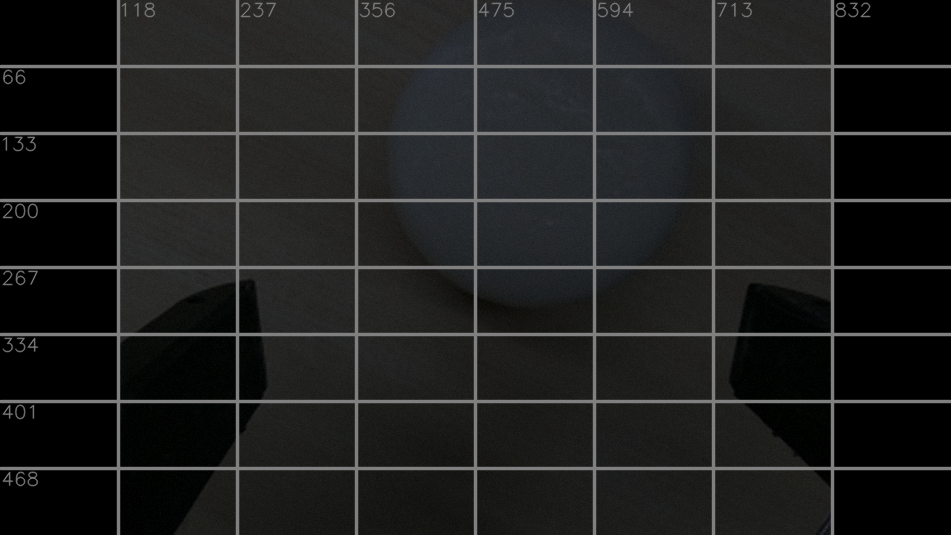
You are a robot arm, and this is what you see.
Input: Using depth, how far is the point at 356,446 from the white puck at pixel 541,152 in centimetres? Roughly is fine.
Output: 11 centimetres
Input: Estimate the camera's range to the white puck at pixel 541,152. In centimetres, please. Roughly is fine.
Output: 10 centimetres
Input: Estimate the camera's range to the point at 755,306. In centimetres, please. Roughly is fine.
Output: 8 centimetres
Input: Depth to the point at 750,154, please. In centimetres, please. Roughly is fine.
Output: 13 centimetres
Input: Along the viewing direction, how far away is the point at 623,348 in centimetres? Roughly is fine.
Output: 14 centimetres
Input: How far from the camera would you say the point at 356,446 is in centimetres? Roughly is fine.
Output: 15 centimetres
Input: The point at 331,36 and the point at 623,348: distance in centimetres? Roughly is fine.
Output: 12 centimetres
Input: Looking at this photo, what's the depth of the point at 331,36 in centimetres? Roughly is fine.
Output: 13 centimetres
